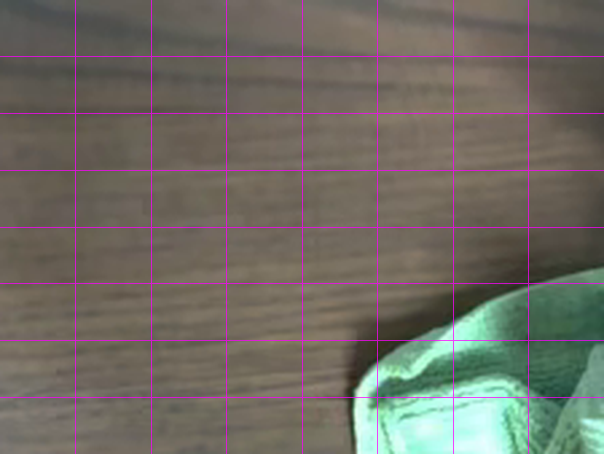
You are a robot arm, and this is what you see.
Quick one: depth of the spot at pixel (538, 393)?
Its depth is about 27.9 cm.
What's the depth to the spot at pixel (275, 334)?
Estimated at 29.0 cm.
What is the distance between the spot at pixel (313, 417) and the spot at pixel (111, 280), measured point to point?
That's roughly 8.0 cm.
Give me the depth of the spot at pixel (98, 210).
Somewhere near 28.1 cm.
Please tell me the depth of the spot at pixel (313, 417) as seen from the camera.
About 28.8 cm from the camera.
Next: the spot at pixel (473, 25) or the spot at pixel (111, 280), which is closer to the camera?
That's the spot at pixel (111, 280).
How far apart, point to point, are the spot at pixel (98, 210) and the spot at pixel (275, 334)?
About 7.1 cm.
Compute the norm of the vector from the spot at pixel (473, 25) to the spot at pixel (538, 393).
Roughly 14.4 cm.
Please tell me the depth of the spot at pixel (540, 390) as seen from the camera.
Somewhere near 28.0 cm.
